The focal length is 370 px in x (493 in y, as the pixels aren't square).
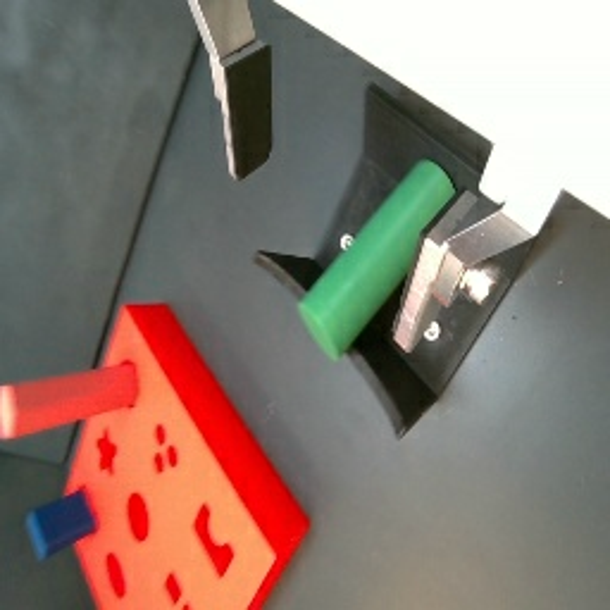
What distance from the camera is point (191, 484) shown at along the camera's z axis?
0.311 metres

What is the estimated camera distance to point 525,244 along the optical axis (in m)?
0.199

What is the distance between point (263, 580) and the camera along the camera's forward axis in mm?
274

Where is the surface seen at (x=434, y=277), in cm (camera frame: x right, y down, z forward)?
(4.1, -0.7, 11.2)

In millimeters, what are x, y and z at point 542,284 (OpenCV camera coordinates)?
(142, -10, 216)

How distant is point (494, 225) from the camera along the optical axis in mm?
96

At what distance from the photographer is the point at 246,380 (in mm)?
342

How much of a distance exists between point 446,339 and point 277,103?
0.201m

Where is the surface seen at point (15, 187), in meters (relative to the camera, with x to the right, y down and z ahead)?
(-0.296, -0.095, 0.387)

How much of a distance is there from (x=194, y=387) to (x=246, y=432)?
5.7 cm

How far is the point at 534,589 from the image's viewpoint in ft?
0.721

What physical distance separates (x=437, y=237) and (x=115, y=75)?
370mm

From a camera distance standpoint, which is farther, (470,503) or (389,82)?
(389,82)

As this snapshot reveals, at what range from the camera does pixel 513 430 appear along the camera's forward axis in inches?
8.85

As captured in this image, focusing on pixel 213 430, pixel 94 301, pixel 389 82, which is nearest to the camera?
pixel 389 82

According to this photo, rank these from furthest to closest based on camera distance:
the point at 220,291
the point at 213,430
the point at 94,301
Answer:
1. the point at 94,301
2. the point at 220,291
3. the point at 213,430

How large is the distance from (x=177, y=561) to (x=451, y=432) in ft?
0.803

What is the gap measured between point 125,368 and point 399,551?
10.37 inches

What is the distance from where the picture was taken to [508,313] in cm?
22.5

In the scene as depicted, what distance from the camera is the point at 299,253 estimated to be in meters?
0.308

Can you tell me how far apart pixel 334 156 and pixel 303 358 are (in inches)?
4.84

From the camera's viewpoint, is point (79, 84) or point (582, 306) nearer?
point (582, 306)

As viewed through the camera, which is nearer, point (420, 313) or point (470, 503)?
point (420, 313)
